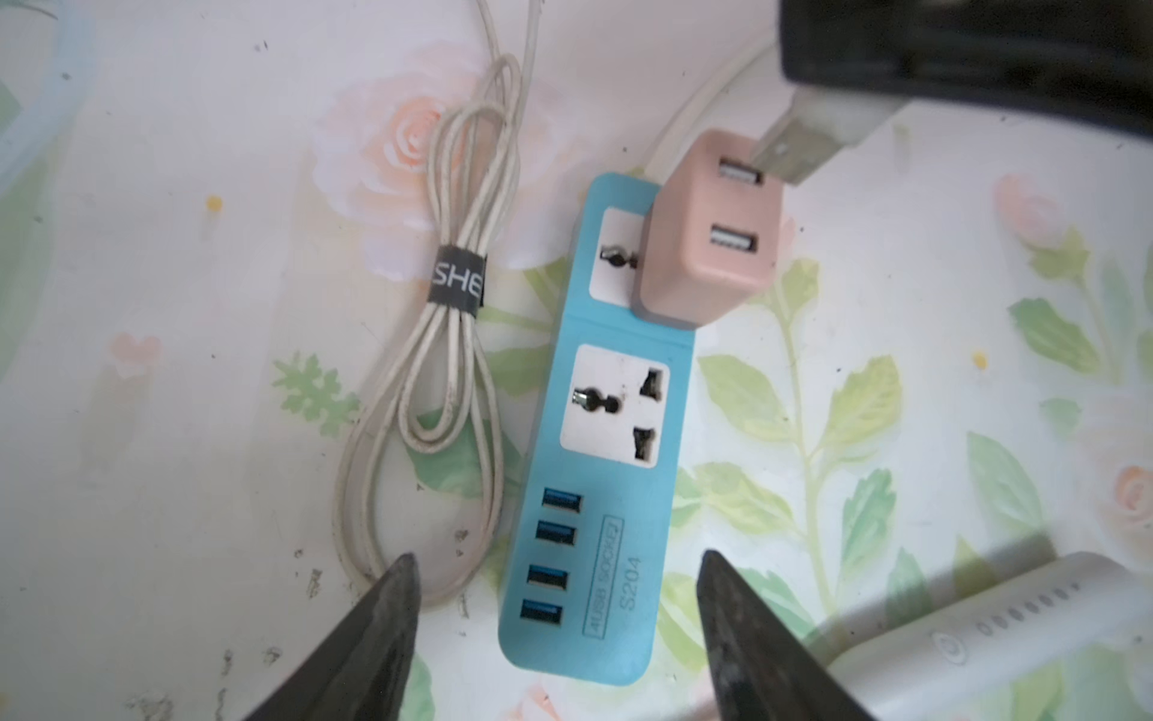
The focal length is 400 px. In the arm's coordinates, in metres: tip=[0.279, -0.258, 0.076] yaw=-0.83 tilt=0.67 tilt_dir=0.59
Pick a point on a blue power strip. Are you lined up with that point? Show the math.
Blue power strip: at (586, 562)
Going straight down, the gripper lands at: (552, 540)
Gap right in the image: about 0.011 m
Gap up in the image: about -0.007 m
Image right, in the arm's axes = (cos(yaw), sin(yaw)) = (cos(-0.83), sin(-0.83)) = (0.675, -0.738)
Image up, in the arm's axes = (-sin(yaw), cos(yaw)) = (0.738, 0.675)
Move = gap right * image right + gap up * image up = 0.011 * (0.675, -0.738) + (-0.007) * (0.738, 0.675) = (0.002, -0.013) m
Target = tip + move = (0.279, -0.258) + (0.002, -0.013) = (0.281, -0.271) m
Distance to move = sqrt(0.002^2 + (-0.013)^2) = 0.013 m
Lined up (within 0.02 m)? 0.013 < 0.02, so yes
